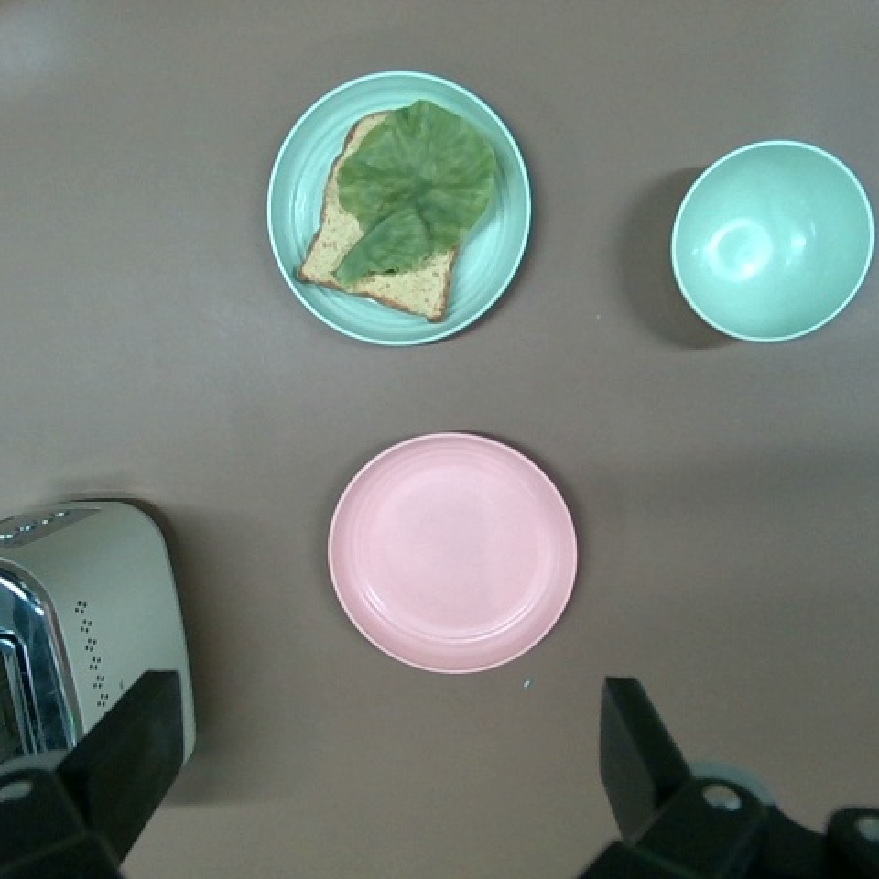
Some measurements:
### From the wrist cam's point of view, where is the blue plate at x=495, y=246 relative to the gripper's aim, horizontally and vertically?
About 5.4 centimetres right and 18.2 centimetres up.

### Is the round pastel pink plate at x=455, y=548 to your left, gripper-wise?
No

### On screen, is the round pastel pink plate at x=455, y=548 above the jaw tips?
Yes.

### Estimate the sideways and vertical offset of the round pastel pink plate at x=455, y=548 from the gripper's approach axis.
Move 2.4 centimetres right and 5.8 centimetres down.

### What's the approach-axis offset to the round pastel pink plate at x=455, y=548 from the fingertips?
About 41.9 centimetres.

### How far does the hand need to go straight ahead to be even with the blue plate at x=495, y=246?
About 39.6 centimetres.

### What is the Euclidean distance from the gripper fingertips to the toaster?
Something like 36.4 centimetres.

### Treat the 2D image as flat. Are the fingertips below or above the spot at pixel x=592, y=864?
In the 2D image, the fingertips are above the spot at pixel x=592, y=864.

